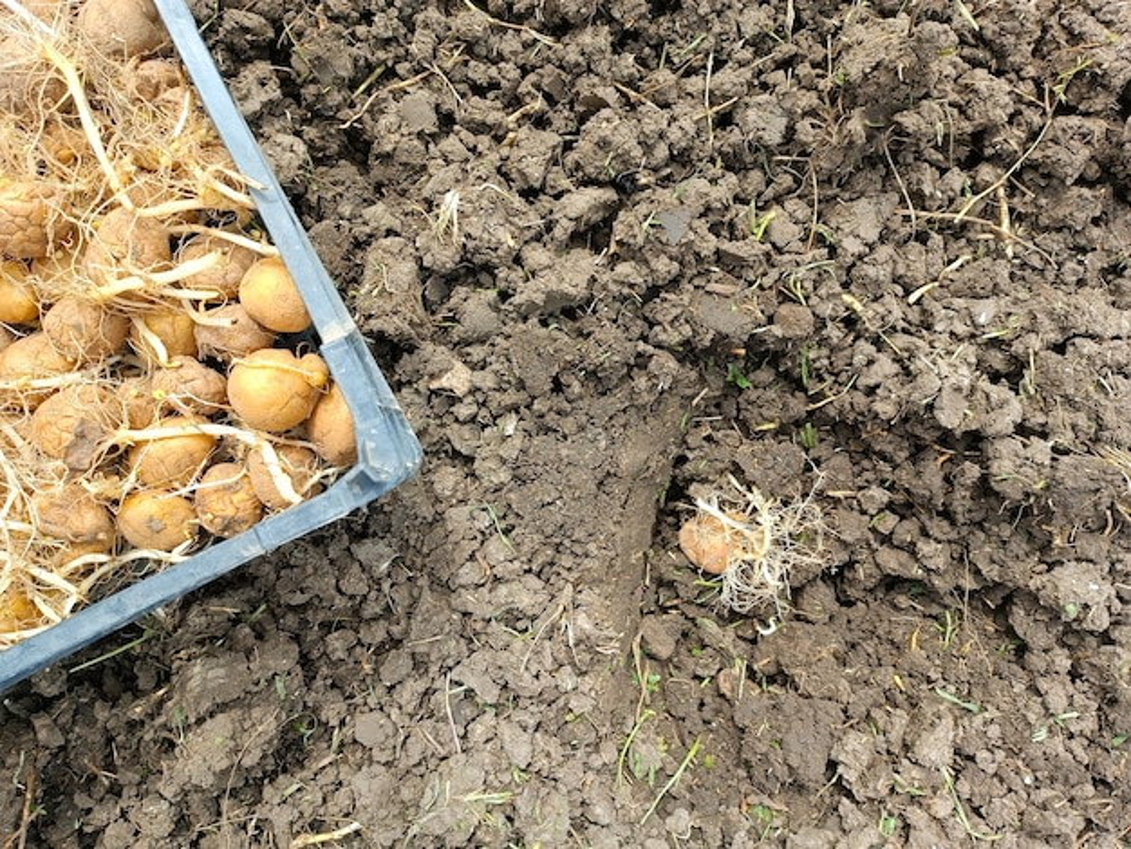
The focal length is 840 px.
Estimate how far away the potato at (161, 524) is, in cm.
45.7
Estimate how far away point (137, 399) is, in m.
0.470
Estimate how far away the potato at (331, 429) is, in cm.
45.5
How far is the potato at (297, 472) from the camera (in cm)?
45.2
